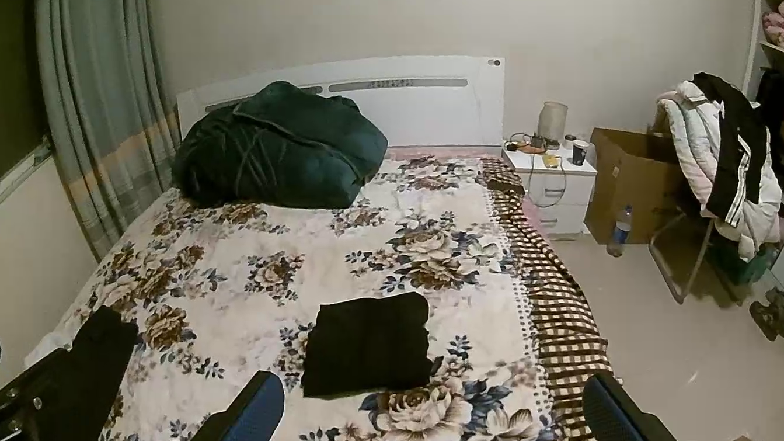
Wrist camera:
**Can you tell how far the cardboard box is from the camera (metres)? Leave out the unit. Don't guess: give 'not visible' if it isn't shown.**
1.68

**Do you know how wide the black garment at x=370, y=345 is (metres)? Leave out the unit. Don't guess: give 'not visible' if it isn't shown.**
0.30

